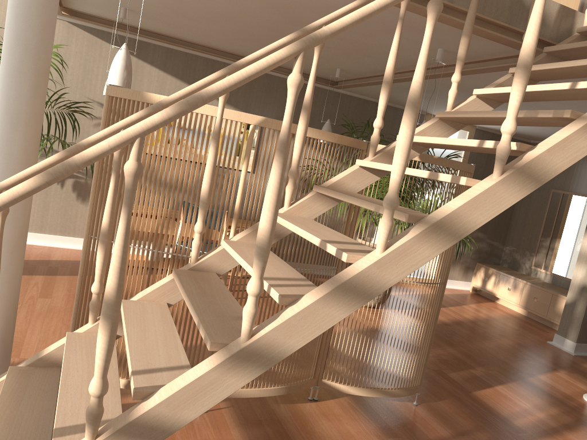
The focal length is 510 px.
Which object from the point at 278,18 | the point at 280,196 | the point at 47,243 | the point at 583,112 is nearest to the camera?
the point at 280,196

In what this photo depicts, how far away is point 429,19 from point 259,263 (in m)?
0.95

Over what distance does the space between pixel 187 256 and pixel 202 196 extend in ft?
1.28

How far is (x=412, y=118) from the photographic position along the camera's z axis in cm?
167

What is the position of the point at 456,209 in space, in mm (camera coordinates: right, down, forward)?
(574, -37, 1789)

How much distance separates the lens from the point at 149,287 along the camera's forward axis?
2441 millimetres

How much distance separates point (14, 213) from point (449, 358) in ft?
12.0

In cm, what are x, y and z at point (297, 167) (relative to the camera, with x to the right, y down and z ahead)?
(2, -26, 256)

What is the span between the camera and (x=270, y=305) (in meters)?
2.82

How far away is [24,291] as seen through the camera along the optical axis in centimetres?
407

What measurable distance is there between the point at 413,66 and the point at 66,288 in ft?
11.9

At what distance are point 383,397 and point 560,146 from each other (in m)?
2.17

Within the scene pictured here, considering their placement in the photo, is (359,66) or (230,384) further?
(359,66)

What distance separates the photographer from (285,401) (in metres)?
3.12

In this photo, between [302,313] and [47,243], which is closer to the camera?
[302,313]

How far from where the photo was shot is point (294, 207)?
8.46ft

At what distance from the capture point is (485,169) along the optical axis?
7487mm

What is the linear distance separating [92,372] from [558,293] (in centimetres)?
597

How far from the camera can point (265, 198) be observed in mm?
1557

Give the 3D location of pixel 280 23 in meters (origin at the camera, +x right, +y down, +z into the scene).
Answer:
(-0.11, -1.56, 4.02)

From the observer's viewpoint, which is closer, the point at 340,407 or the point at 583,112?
the point at 340,407

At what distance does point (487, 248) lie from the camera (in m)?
7.78

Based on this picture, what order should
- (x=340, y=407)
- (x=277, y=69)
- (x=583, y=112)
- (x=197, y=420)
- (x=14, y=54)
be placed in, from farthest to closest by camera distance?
1. (x=277, y=69)
2. (x=583, y=112)
3. (x=340, y=407)
4. (x=197, y=420)
5. (x=14, y=54)
